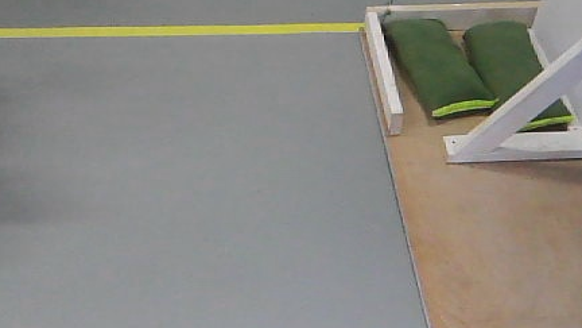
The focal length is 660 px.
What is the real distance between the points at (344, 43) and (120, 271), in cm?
111.4
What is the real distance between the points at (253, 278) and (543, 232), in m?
0.746
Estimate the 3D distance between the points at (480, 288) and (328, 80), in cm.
90.2
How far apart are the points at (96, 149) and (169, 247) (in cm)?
45.7
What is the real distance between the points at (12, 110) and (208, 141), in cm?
61.9
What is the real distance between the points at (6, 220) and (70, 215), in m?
0.174
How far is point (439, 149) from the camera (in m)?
1.854
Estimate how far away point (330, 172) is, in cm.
183.5
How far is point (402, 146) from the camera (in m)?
1.863
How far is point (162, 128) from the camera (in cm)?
195.8
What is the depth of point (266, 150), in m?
1.872
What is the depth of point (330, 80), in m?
2.115
